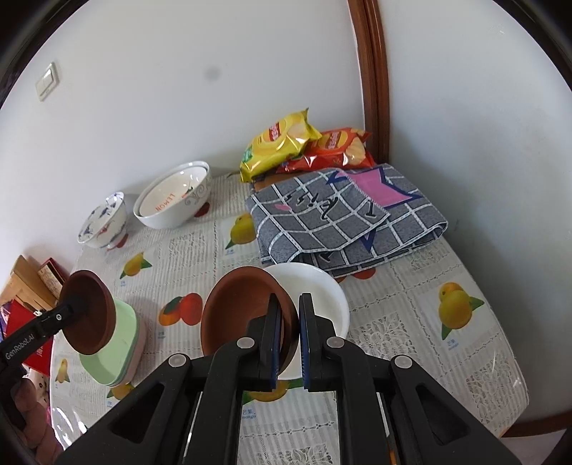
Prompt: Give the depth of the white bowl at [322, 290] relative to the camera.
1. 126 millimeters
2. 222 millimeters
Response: 2

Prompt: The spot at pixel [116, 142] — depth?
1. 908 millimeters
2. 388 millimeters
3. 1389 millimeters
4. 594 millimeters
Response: 2

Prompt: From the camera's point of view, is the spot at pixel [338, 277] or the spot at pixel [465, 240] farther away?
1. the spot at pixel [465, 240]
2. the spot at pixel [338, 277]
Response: 1

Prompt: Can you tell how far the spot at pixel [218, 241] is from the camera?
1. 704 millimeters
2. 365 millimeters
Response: 2

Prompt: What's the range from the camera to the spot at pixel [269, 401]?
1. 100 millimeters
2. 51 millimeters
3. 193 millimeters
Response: 3

